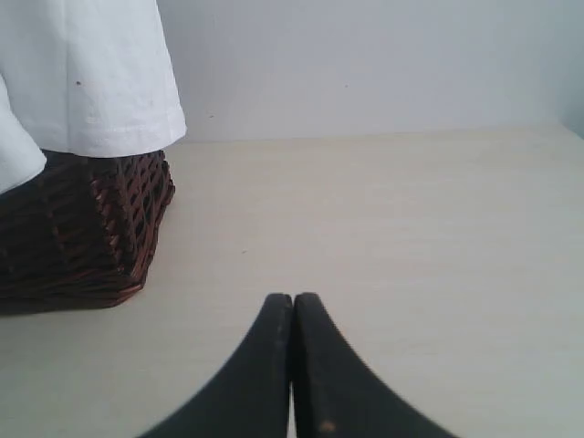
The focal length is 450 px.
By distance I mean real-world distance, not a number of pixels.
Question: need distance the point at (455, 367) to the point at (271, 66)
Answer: Around 17.3 inches.

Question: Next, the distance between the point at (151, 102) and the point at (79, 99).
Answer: Around 2.1 inches.

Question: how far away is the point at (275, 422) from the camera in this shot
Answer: Around 2.5 inches.

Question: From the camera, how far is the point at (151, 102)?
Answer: Around 13.6 inches.

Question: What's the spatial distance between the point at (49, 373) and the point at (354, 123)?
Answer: Around 19.0 inches.

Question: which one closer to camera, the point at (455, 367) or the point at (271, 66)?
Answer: The point at (455, 367).

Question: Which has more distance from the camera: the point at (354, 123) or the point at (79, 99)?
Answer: The point at (354, 123).

